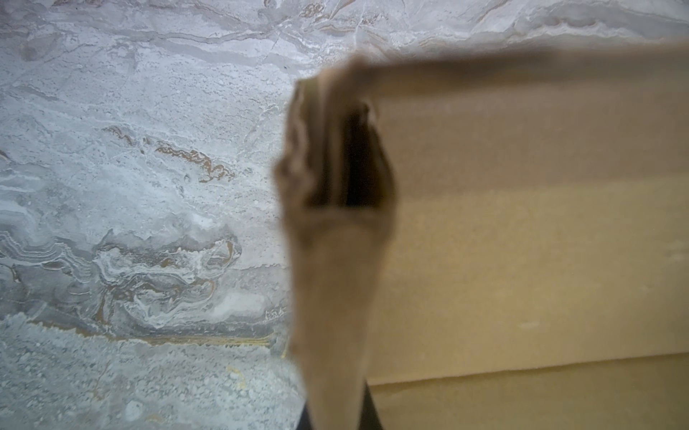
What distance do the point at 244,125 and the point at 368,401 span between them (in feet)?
0.662

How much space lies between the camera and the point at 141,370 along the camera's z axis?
0.153 m

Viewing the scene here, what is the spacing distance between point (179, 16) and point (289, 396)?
13.05 inches

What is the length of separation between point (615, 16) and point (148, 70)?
0.439 m

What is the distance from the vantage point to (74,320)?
16.2 centimetres

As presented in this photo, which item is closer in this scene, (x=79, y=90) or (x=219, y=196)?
(x=219, y=196)

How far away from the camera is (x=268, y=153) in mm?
195

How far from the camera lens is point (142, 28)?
237 millimetres

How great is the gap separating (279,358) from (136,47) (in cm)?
29.4

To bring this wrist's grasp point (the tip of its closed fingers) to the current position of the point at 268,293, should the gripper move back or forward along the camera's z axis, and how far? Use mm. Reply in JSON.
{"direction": "forward", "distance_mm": 70}

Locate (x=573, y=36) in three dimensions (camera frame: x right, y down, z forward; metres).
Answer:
(0.218, -0.160, 0.223)

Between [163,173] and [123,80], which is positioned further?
[123,80]

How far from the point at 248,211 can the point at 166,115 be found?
115mm

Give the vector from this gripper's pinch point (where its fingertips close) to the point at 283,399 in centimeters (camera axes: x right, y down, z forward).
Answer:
(-3.2, 5.0, 5.2)

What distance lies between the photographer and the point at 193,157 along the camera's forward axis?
196 millimetres

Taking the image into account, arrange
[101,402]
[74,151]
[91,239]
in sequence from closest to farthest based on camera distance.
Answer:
[101,402] < [91,239] < [74,151]

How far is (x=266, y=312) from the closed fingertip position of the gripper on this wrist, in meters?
0.082

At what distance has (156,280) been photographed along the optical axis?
16.8 centimetres

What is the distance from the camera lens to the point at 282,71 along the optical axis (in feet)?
0.716

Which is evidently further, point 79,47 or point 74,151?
point 79,47

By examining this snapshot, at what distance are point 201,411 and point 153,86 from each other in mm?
247

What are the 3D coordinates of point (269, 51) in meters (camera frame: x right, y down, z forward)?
(-0.063, -0.149, 0.226)

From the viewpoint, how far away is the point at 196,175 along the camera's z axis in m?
0.191

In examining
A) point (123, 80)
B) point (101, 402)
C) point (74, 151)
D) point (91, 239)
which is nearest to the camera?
point (101, 402)

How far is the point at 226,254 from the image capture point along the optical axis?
0.173 metres

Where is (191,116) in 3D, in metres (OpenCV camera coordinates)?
(-0.125, -0.084, 0.207)

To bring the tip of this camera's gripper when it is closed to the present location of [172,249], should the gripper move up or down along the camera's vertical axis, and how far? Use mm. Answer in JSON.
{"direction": "up", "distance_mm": 32}
